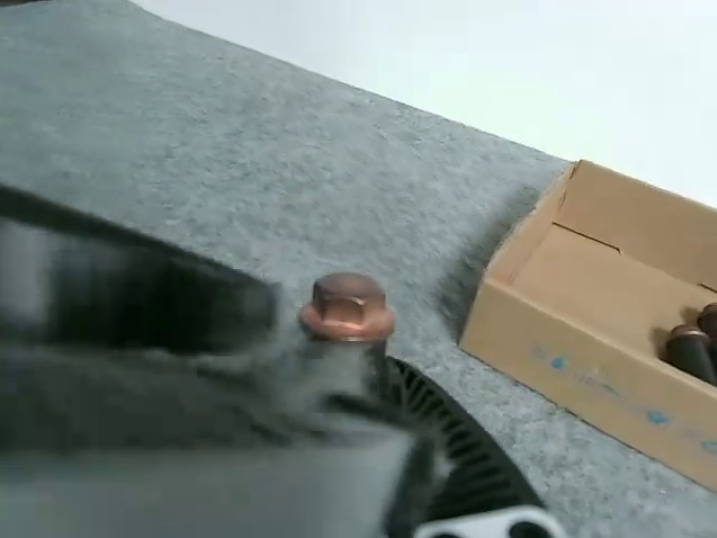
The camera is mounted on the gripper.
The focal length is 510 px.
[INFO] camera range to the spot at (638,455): 22.4 cm
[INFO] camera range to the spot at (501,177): 40.0 cm
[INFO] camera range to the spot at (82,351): 7.4 cm
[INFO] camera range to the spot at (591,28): 37.4 cm
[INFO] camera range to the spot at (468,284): 30.0 cm
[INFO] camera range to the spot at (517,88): 42.5 cm
